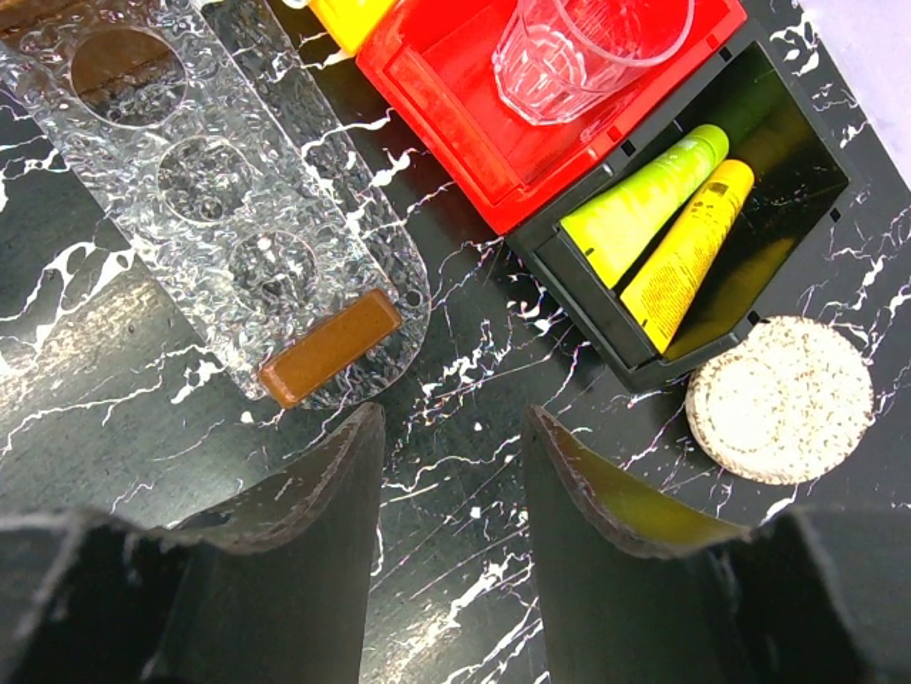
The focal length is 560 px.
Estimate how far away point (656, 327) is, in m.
0.319
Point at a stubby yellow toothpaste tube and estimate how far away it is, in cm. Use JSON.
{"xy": [659, 295], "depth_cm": 31.9}
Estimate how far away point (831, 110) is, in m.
0.436
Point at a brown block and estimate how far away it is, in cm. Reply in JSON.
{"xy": [339, 341], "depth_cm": 22.7}
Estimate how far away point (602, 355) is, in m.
0.323
